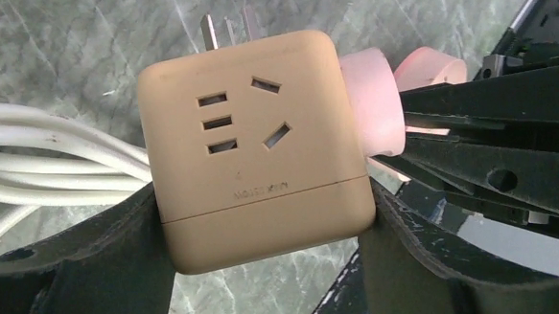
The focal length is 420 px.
The physical width of the tan cube socket comes out to 5.3 centimeters.
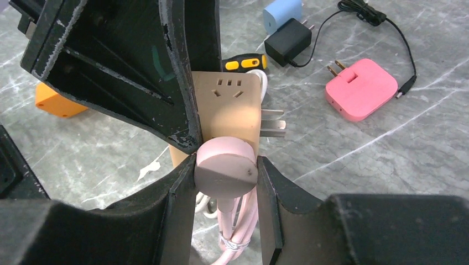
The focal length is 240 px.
The physical width of the black adapter comes out to 3.9 centimeters.
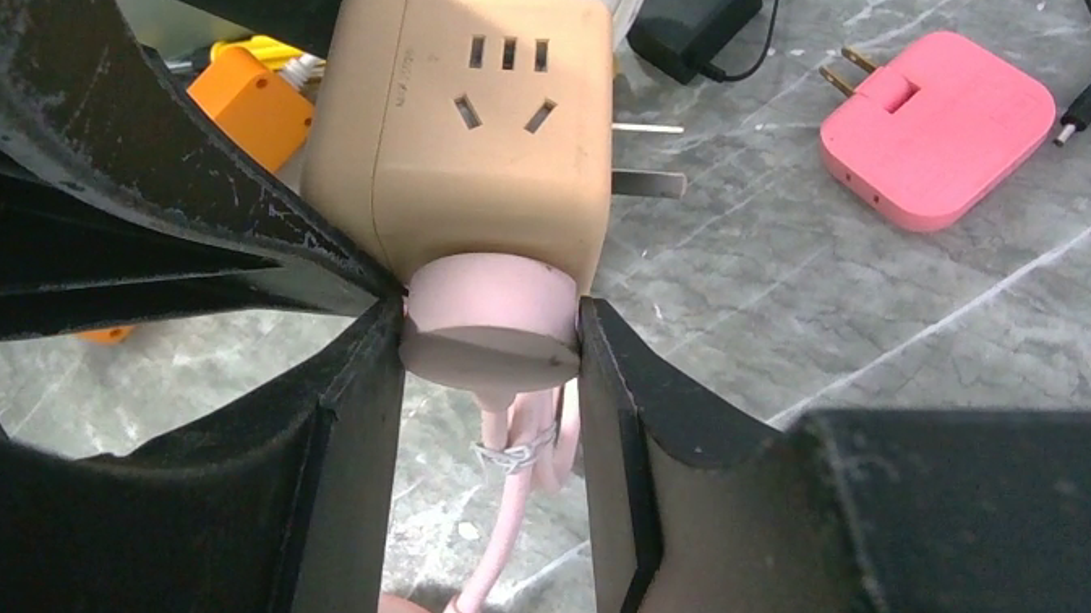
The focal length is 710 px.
The physical width of the pink adapter at (939, 124) comes out to 6.8 centimeters.
